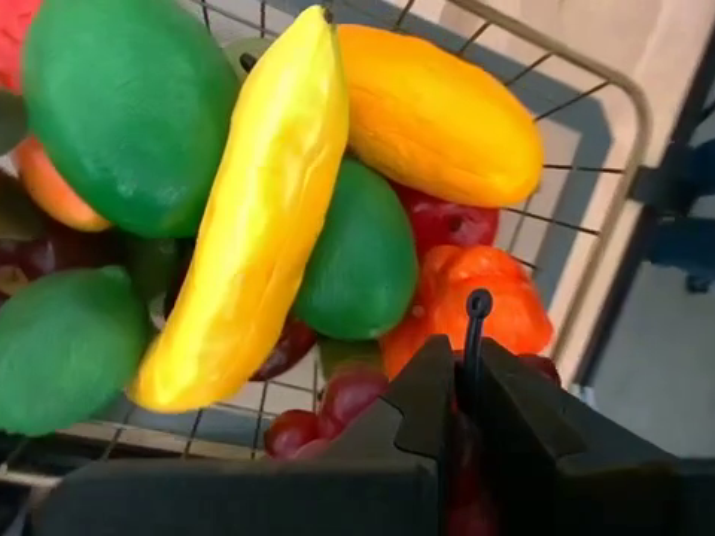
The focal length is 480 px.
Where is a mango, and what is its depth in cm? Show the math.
Pixel: (435, 110)
Edges: (408, 187), (457, 57)
Apparent span = √((457 − 408)² + (187 − 57)²) = 139 px
Actual span ≈ 5.5 cm
Depth = focal length × actual span ÷ apparent span = 480 × 5.5 ÷ 139 = 19.0 cm
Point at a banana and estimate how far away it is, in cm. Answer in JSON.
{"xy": [258, 224], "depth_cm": 14.3}
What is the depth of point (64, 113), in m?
0.136
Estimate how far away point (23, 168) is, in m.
0.175
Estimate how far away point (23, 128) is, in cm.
16.5
